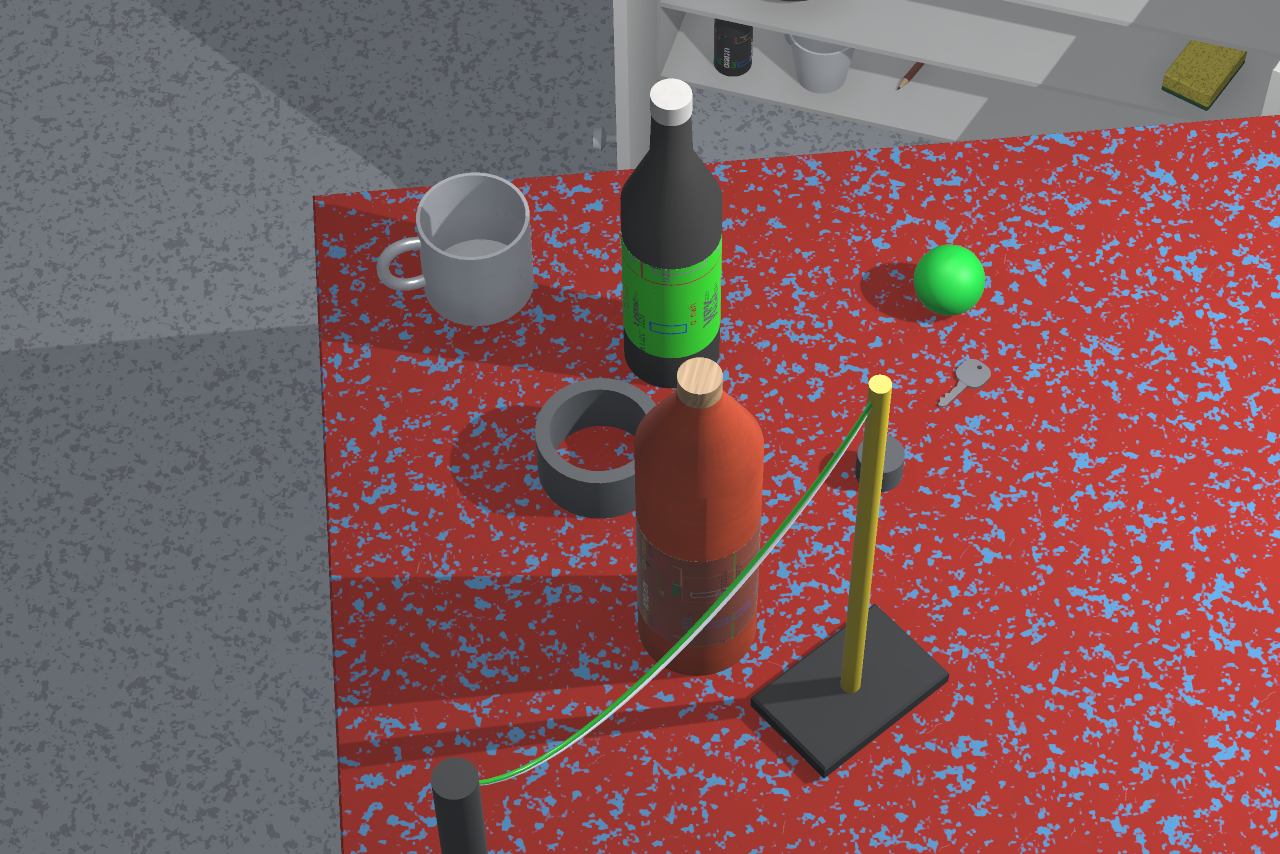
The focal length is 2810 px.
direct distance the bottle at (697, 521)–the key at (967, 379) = 0.40 meters.
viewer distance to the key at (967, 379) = 2.21 meters.
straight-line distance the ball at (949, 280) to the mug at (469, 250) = 0.39 meters.
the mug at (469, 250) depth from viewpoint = 2.29 meters.
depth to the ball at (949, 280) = 2.21 meters.
